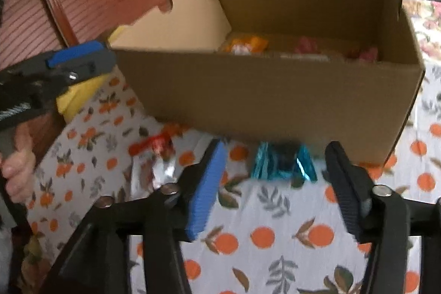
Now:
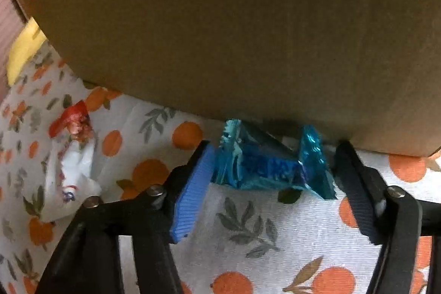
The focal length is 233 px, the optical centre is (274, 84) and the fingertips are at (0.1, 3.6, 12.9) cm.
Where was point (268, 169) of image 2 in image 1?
[285, 166]
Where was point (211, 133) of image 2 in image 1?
[252, 151]
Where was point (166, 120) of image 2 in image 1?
[225, 145]
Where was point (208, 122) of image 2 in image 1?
[251, 145]
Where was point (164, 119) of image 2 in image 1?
[223, 144]
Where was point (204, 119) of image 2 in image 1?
[248, 144]
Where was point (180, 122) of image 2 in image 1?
[234, 146]
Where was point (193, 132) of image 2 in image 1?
[242, 151]
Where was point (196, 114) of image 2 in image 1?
[243, 141]
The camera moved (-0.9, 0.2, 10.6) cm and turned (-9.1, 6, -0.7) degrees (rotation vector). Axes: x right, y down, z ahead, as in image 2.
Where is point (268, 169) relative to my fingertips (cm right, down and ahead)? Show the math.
In image 1: (285, 166)
Lens distortion: small
With the camera's turn undone = (285, 166) rotated by (9.1, -6, 0.7) degrees = (260, 126)
Shift in y = 126 - 169 = -43 px
Pixels from centre = 126 - 84 = 42 px
Depth = (focal length * move down - pixels from centre * move ahead) / shift = (233 * 0.2 - 42 * 10.6) / (-43) = (46.6 - 445.2) / (-43) = -398.6 / (-43) = 9.3 cm
Right of the camera: about -0.3 cm
Down from the camera: about 3.6 cm
Offset = (right, down, depth) - fingertips = (-0.3, 3.6, 9.3) - (0.1, 3.6, 12.9) = (-0.4, 0.0, -3.6) cm
Would the fingertips close on that exact spot? maybe
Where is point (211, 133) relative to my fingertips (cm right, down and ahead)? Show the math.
In image 1: (252, 151)
Lens distortion: small
With the camera's turn undone = (252, 151) rotated by (9.1, -6, 0.7) degrees = (228, 113)
Shift in y = 113 - 133 = -20 px
Pixels from centre = 113 - 84 = 29 px
Depth = (focal length * move down - pixels from centre * move ahead) / shift = (233 * 0.2 - 29 * 10.6) / (-20) = (46.6 - 307.4) / (-20) = -260.8 / (-20) = 13.0 cm
Right of the camera: about -3.7 cm
Down from the camera: about 2.8 cm
Offset = (right, down, depth) - fingertips = (-3.7, 2.8, 13.0) - (0.1, 3.6, 12.9) = (-3.8, -0.8, 0.1) cm
Would the fingertips close on that exact spot? maybe
